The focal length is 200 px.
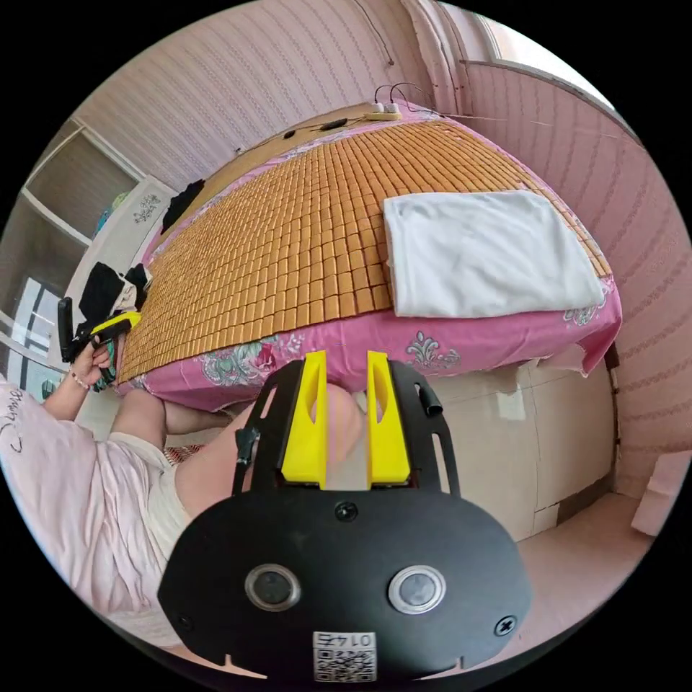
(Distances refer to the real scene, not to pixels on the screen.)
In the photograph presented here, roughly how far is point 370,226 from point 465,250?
0.18 metres

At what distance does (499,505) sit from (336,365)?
0.93 metres

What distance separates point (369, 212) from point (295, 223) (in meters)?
0.18

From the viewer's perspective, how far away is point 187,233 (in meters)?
0.74

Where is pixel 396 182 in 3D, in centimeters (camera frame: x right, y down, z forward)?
(11.6, -39.5, 36.3)

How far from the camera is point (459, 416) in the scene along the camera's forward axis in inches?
26.83

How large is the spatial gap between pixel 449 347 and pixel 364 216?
0.29 metres

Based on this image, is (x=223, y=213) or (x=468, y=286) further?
(x=223, y=213)

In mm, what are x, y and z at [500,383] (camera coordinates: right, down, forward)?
(623, 126, 676)

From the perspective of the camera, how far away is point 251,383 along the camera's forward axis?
38.6 centimetres

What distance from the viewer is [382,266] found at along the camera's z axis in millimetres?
303

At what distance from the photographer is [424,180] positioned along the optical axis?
344mm

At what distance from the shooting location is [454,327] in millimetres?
261

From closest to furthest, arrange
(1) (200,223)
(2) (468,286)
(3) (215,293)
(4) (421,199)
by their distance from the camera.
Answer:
(2) (468,286) < (4) (421,199) < (3) (215,293) < (1) (200,223)

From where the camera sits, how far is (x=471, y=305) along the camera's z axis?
0.780 ft

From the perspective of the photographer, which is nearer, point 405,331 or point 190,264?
point 405,331

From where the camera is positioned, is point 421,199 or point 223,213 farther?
point 223,213

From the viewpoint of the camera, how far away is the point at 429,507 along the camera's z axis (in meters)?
0.04

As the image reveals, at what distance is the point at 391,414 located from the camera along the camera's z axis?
78 millimetres

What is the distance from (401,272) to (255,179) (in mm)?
922

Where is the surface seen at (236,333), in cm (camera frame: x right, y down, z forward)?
(-22.3, -3.9, 37.1)

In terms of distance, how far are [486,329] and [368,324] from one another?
0.567 feet

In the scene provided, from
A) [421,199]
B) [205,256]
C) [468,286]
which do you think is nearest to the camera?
[468,286]
